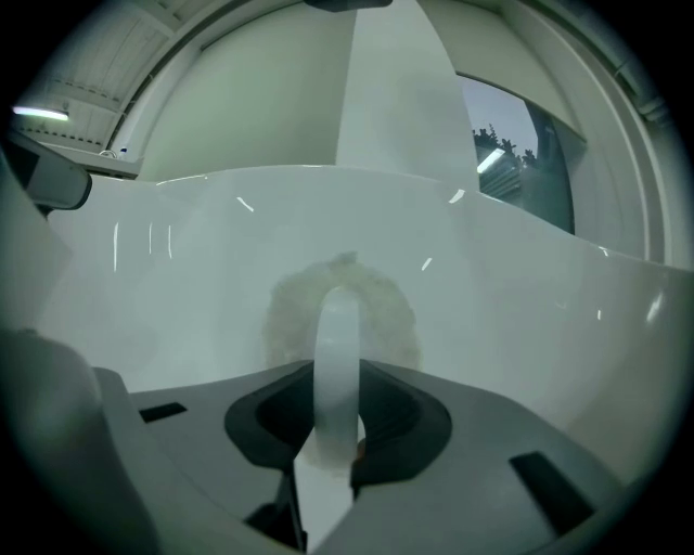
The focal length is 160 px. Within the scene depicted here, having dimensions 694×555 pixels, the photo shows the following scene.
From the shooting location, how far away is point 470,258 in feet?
0.419

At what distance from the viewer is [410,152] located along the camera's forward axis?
180 millimetres

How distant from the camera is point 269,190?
0.147m

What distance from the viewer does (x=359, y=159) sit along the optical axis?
7.54 inches

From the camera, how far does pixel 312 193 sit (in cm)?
14.9

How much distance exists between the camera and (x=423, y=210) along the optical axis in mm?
134

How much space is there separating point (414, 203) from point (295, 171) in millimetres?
121

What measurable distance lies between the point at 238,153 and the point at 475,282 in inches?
25.79

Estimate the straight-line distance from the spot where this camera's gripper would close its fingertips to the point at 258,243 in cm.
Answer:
12.7

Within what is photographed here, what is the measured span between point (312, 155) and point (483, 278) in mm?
453

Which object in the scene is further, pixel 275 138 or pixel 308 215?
pixel 275 138

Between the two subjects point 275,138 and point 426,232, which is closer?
point 426,232

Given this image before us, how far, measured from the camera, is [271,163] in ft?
1.232

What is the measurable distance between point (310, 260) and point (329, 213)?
0.048 metres

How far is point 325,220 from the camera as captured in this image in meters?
0.146

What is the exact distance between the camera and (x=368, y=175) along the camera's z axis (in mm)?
136

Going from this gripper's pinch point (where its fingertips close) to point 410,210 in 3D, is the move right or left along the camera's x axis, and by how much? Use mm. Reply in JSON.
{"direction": "right", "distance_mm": 62}

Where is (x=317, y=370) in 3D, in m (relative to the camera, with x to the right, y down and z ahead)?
(-0.019, 0.057, 0.090)

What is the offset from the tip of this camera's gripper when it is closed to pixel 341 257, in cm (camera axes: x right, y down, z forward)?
(0.1, -6.9, 3.4)

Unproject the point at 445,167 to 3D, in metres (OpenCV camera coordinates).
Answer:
(0.128, -0.145, 0.176)

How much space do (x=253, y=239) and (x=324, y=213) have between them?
0.252ft

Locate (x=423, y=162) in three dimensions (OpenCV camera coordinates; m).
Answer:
(0.099, -0.150, 0.179)

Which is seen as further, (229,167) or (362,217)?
(229,167)

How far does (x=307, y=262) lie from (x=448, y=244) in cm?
12.7
